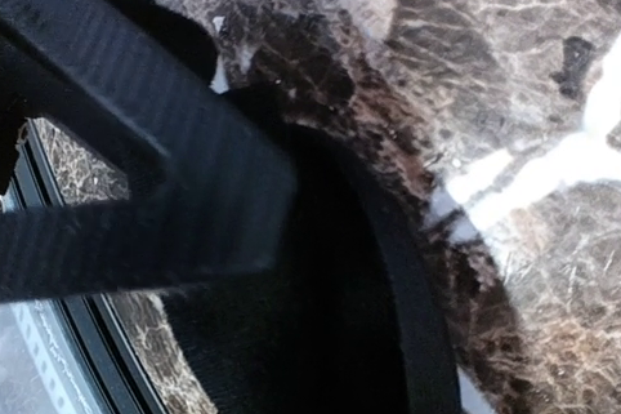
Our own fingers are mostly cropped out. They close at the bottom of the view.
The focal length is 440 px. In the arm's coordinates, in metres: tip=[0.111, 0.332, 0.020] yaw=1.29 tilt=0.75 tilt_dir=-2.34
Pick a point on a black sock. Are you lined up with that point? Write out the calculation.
Black sock: pixel (360, 328)
Spot straight below the gripper: (313, 383)
Error right in the picture ≈ 0.015 m
Error up in the picture ≈ 0.021 m
Picture right, in the arm's axes = (cos(yaw), sin(yaw)) = (cos(1.29), sin(1.29)) = (0.277, 0.961)
Picture up, in the arm's axes = (-sin(yaw), cos(yaw)) = (-0.961, 0.277)
Move = error right × picture right + error up × picture up = 0.015 × (0.277, 0.961) + 0.021 × (-0.961, 0.277) = (-0.016, 0.020) m
Goal = tip + move = (0.111, 0.332) + (-0.016, 0.020) = (0.095, 0.352) m
Length of the move = √((-0.016)² + 0.020²) = 0.026 m
Lined up (within 0.02 m)? 0.026 ≥ 0.02, so no
